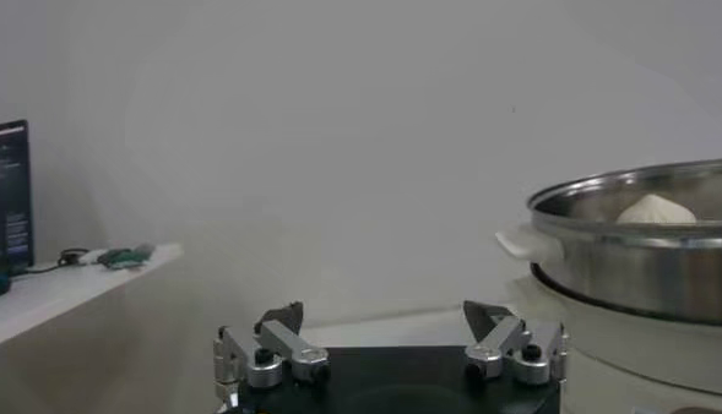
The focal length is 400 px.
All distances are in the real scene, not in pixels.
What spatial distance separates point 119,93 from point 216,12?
0.23 meters

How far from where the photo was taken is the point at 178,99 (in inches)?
28.33

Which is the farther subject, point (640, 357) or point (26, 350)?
point (26, 350)

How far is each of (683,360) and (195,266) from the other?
2.408 ft

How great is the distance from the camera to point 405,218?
70.1 cm

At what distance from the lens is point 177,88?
71.6 centimetres

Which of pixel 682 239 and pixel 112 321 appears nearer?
pixel 682 239

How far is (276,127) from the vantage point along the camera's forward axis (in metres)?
0.70

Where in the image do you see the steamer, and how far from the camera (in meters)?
(655, 248), 0.279 meters

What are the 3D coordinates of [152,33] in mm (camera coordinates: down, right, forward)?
(-303, -364, 706)

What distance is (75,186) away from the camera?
775mm

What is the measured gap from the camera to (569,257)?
342 millimetres

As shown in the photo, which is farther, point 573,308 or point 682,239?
point 573,308

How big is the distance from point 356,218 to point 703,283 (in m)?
0.51

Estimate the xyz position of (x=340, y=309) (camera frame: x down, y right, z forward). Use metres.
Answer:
(0.190, -0.039, 0.746)

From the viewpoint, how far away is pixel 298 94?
2.261ft

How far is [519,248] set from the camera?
0.37m

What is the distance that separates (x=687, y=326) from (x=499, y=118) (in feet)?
1.44
